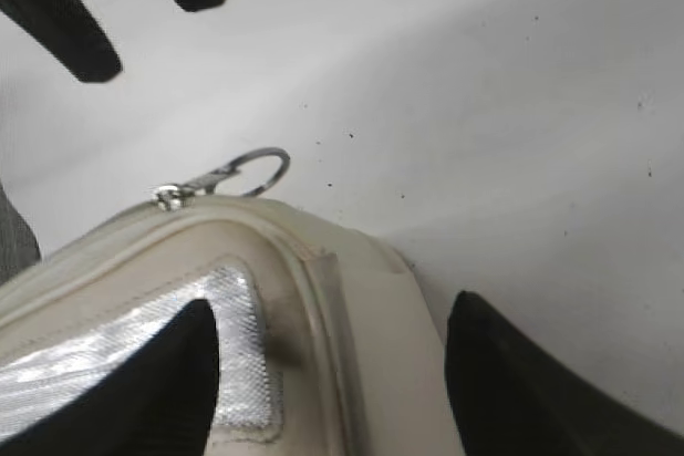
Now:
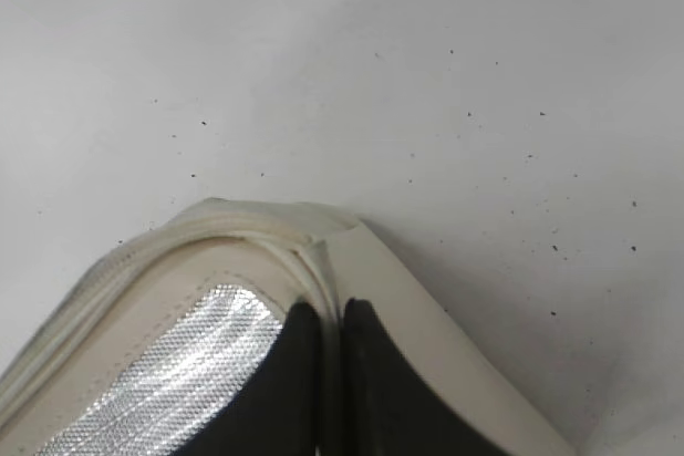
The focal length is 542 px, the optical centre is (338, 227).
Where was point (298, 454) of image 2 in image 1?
on the gripper
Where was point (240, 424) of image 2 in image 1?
on the gripper
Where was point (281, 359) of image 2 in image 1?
on the gripper
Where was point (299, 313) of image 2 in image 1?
on the gripper
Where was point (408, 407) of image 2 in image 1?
on the gripper
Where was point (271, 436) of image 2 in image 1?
on the gripper
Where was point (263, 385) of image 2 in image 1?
on the gripper
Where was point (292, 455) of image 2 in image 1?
on the gripper
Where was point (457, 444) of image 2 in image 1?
on the gripper
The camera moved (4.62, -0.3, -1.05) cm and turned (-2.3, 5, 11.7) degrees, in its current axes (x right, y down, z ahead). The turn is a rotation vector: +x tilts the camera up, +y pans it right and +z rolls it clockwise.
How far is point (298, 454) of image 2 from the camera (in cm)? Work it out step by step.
Match in image 1: it moves with the camera, so can't triangulate
Depth ~ 6.6 cm
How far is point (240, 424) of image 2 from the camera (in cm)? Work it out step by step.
Match in image 1: it moves with the camera, so can't triangulate
Depth ~ 7.3 cm
